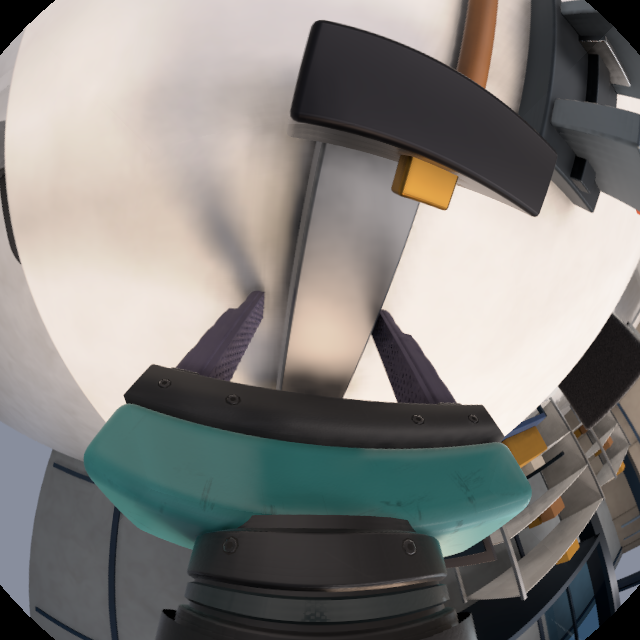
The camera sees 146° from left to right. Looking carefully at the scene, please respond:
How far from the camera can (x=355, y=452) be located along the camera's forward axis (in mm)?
58

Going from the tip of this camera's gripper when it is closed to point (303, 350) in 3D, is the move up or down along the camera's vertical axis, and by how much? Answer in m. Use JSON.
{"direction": "down", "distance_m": 0.031}

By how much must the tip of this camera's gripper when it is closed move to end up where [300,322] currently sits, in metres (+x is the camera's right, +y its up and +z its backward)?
(-0.014, -0.007, 0.022)

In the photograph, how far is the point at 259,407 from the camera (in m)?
0.069

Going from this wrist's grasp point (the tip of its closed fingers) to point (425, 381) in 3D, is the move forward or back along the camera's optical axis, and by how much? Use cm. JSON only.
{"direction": "back", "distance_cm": 9.5}

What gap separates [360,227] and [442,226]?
0.090 metres

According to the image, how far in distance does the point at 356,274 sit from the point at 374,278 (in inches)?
0.55

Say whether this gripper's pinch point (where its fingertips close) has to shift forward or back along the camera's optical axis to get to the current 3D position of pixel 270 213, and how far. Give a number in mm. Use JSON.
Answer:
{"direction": "back", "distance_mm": 45}

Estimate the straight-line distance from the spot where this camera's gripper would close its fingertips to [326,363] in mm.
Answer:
46

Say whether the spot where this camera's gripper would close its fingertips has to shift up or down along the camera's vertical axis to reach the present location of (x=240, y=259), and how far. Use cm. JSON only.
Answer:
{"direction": "up", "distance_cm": 4.1}

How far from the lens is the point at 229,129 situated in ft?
0.399

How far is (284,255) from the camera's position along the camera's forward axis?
18.5cm

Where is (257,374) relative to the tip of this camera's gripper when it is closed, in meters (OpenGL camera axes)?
(-0.068, -0.065, -0.056)

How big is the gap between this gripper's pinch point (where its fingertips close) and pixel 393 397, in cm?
20.0

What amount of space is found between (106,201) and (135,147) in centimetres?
4.9

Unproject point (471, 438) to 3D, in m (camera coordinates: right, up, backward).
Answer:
(0.049, -0.039, -0.065)

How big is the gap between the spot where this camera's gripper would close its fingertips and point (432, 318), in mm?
127

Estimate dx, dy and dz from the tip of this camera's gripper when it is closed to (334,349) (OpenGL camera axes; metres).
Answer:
(0.013, -0.030, -0.001)

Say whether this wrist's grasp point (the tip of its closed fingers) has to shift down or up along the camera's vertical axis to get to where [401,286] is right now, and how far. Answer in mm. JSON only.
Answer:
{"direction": "up", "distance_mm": 25}

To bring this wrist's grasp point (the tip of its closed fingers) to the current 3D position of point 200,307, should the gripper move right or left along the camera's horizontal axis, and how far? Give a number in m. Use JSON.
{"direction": "left", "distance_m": 0.104}
